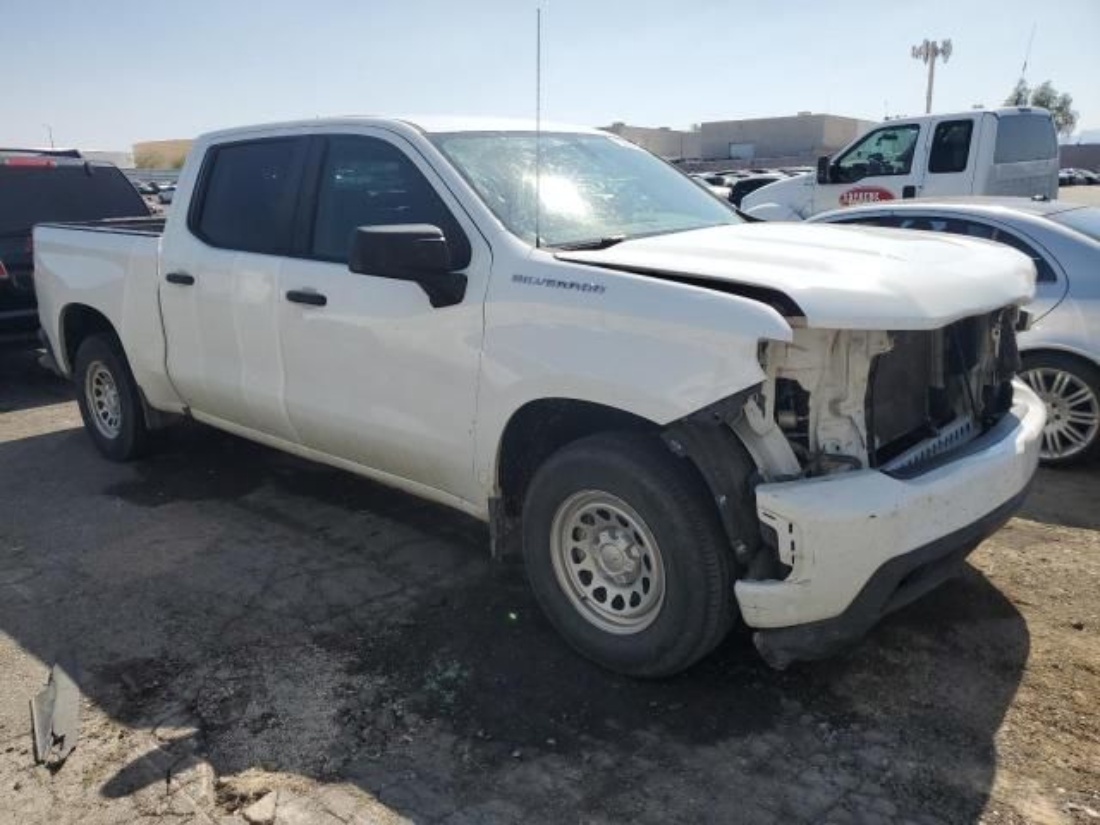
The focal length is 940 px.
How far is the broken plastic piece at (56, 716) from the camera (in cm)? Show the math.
Edges: (55, 664), (55, 769)
True size ≈ 36.1 cm
Size in the image = 769 - 664 = 105 px
Depth = focal length × true size / size in the image = 940 × 36.1 / 105 = 323.2 cm
